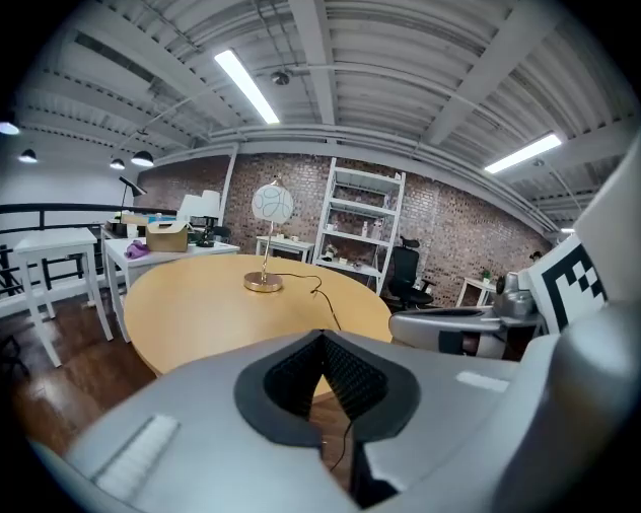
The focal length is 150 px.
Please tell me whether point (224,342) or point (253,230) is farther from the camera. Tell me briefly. Point (253,230), I'd say.
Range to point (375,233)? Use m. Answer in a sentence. Point (375,233) sits about 2.00 m away.
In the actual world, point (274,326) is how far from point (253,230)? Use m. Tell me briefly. Looks like 2.83 m.
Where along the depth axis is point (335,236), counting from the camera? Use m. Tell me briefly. Depth: 2.58 m.
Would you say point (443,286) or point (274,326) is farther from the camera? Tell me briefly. Point (443,286), by depth.
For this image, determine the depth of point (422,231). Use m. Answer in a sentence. That's 2.35 m.
